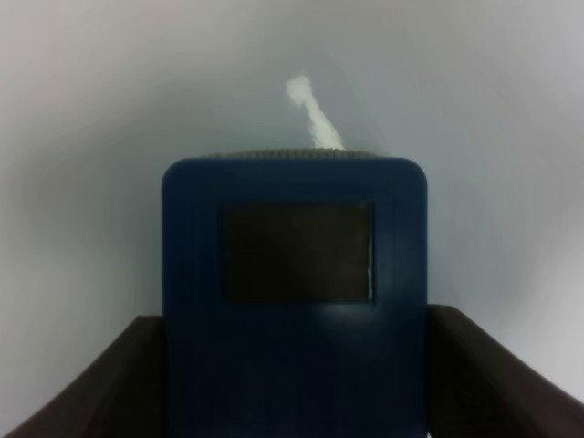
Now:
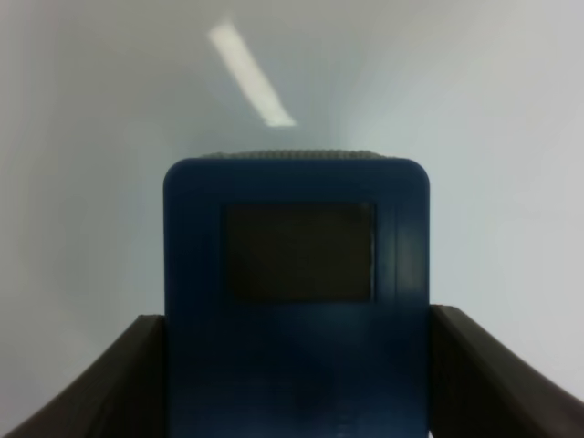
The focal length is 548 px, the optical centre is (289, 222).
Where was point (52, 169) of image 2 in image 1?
[85, 280]
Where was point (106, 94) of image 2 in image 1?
hidden
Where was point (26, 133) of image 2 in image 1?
[57, 223]
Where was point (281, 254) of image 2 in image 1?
moved
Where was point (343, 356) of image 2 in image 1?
moved
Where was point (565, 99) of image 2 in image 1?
out of view
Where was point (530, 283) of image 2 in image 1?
out of view
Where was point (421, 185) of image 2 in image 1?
on the gripper
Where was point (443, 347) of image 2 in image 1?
on the gripper
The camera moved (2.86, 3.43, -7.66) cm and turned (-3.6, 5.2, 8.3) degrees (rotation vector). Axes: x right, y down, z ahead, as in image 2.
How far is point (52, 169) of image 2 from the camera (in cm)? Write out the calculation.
In image 1: (85, 280)
Lens distortion: small
Without the rotation = (85, 280) rotated by (3.6, -5.2, -8.3) degrees = (36, 280)
Shift in y = 280 − 169 = 111 px
Pixels from centre = 280 − 222 = 58 px
Depth = (focal length × move down − pixels from centre × move ahead) / shift = (548 × 3.43 − 58 × (-7.66)) / 111 = (1879.64 − (-444.28)) / 111 = 2323.92 / 111 = 20.9 cm
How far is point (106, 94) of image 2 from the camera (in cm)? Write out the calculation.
In image 1: hidden, so can't triangulate
Depth ≈ 20.9 cm
